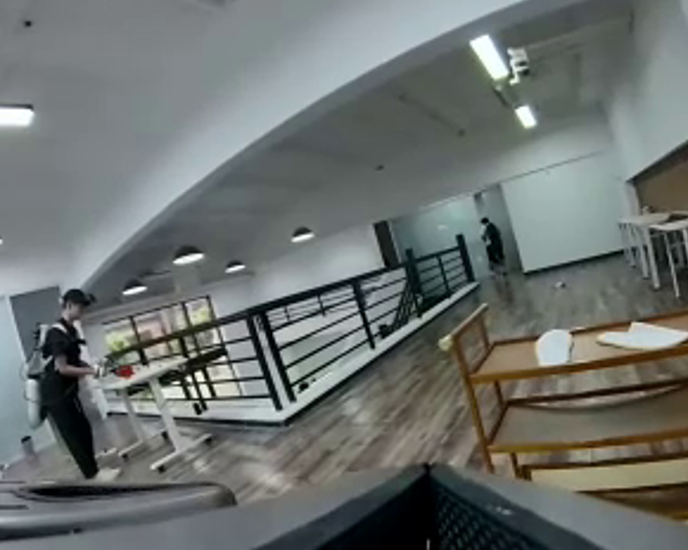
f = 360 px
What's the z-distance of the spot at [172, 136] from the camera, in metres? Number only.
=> 3.19
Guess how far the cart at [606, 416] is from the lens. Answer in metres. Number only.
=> 0.77
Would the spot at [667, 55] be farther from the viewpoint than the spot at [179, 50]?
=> No
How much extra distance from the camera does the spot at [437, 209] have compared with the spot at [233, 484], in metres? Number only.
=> 3.44
